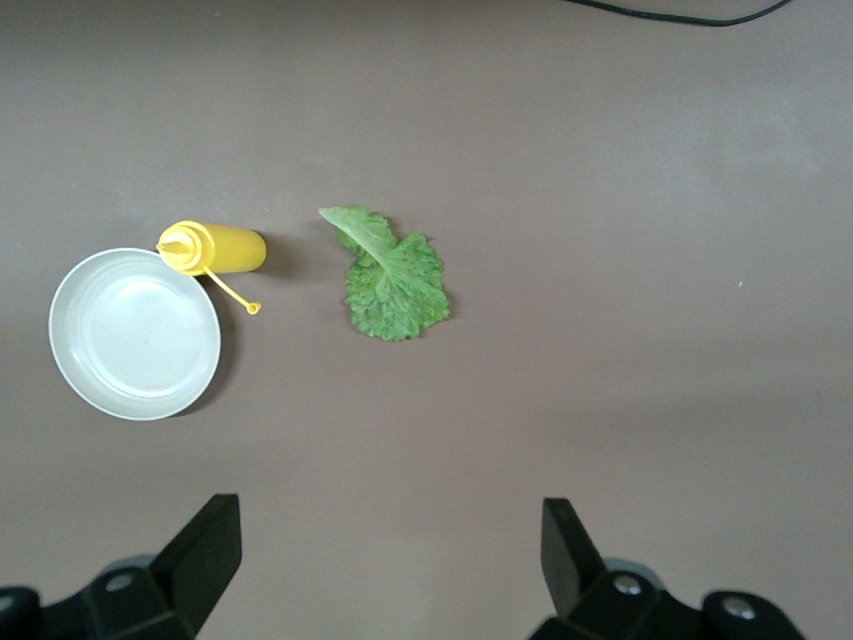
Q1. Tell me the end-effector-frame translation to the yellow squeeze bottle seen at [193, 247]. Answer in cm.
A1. Using the gripper's own axes, the move from the fingertips to the yellow squeeze bottle seen at [193, 247] is 18.8 centimetres to the left, 9.1 centimetres up and 28.8 centimetres forward.

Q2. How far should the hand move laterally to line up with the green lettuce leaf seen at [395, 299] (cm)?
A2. The left-right offset of the green lettuce leaf seen at [395, 299] with respect to the end effector is 2.4 centimetres to the left.

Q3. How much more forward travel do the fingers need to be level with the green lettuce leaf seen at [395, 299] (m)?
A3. Only counting the approach direction, the green lettuce leaf seen at [395, 299] is forward of the fingertip plane by 0.414 metres.

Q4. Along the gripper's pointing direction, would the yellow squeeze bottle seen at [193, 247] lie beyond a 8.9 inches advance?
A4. yes

